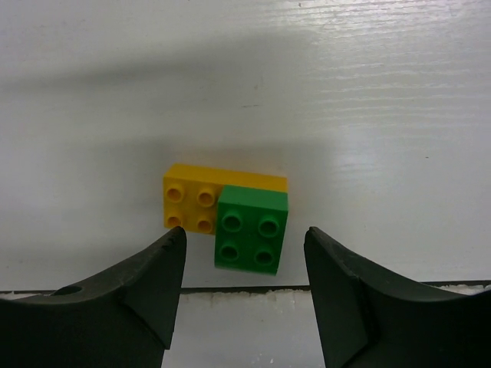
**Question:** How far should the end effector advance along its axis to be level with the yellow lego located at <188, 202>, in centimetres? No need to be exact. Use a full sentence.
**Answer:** Along where the gripper points, the separation between its tips and the yellow lego located at <188, 202> is 1 cm.

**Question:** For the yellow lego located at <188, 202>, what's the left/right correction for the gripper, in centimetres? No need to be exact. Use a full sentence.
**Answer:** For the fingers to line up with the yellow lego located at <188, 202>, the hand should shift 3 cm left.

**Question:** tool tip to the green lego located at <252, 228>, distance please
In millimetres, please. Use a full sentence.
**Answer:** The green lego located at <252, 228> sits 15 mm from the gripper's fingertips.

